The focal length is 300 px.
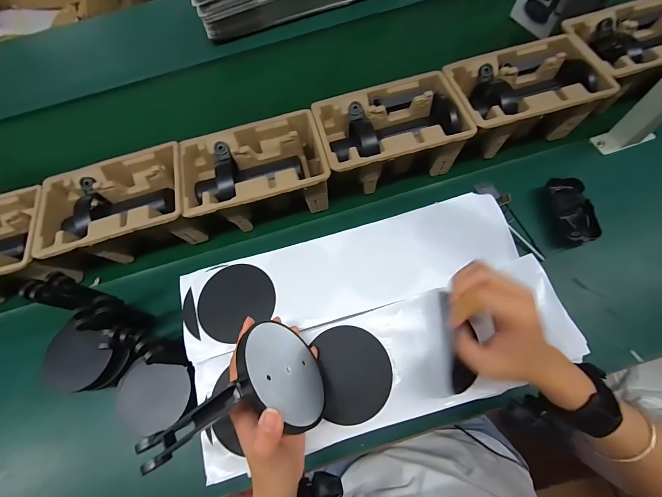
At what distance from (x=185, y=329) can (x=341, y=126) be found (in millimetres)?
398

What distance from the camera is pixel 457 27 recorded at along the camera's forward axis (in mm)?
833

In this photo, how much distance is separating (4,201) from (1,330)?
0.690 ft

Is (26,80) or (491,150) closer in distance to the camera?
(491,150)

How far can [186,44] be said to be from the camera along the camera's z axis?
1.025 metres

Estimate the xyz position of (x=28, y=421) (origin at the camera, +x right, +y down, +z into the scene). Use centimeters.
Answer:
(-44.0, 25.2, 43.7)

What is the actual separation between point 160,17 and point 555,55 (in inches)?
44.43

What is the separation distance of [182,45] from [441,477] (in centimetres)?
134.7

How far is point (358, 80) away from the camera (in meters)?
1.043

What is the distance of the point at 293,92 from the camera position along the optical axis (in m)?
1.061

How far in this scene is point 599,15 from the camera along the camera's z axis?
0.502 metres

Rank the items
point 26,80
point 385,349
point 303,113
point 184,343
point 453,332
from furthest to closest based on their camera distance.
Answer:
point 26,80 > point 303,113 > point 184,343 > point 385,349 > point 453,332

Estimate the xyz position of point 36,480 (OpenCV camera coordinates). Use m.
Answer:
(-0.402, 0.316, 0.410)

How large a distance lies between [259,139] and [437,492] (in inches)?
22.42

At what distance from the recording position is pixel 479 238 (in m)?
0.378

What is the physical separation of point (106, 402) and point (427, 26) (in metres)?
1.133

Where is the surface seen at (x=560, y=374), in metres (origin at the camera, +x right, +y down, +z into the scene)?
(0.207, 0.114, 0.272)

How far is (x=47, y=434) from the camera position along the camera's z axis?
429mm

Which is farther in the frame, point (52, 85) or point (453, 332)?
point (52, 85)

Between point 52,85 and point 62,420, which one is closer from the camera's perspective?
point 62,420

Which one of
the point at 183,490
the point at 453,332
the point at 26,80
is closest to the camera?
the point at 453,332

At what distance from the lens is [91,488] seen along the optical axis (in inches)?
15.51

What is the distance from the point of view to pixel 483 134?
0.498 metres
